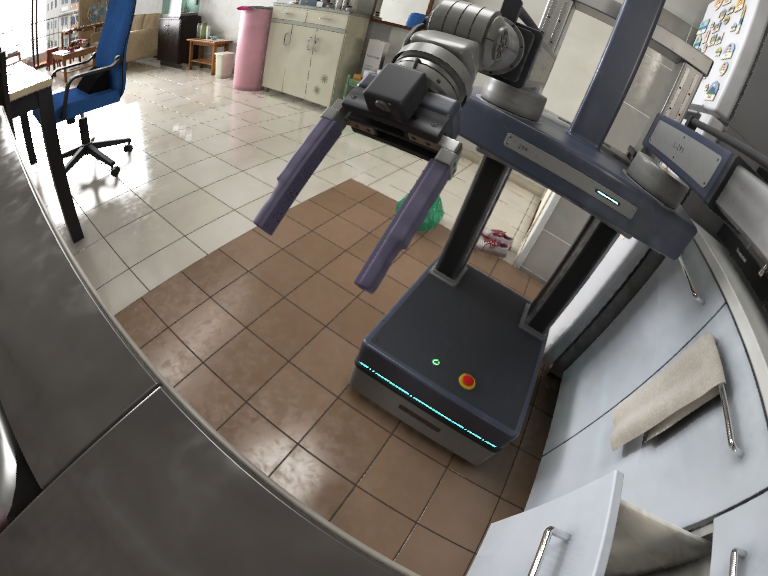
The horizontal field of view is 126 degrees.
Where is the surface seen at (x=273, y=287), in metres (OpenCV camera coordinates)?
(-0.423, -0.002, 1.292)

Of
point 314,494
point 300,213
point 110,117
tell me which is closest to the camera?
point 314,494

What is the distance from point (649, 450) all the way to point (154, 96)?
165.39 inches

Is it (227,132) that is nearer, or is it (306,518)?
(306,518)

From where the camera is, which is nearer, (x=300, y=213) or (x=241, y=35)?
(x=300, y=213)

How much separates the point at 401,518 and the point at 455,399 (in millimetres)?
373

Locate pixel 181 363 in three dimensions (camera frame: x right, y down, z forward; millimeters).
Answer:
(-643, 240, 964)

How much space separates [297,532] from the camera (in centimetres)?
11.2

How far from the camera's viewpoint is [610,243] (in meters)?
0.79

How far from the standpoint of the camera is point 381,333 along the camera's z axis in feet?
3.04

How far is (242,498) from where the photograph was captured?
0.12 meters

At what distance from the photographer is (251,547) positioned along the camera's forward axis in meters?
0.10

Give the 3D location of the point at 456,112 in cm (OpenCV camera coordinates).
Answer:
(5.1, -12.3, 22.1)

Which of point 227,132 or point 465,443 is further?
point 227,132

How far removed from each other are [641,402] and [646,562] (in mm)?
316

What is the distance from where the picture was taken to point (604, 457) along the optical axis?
1.972 feet

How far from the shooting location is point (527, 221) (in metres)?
2.27

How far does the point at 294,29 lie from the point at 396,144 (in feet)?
10.98

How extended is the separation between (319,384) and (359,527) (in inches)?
17.98

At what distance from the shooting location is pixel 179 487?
110 mm

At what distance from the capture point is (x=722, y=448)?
11.57 inches

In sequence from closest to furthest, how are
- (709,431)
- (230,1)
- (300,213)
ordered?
(709,431) < (300,213) < (230,1)

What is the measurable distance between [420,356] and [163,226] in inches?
51.02
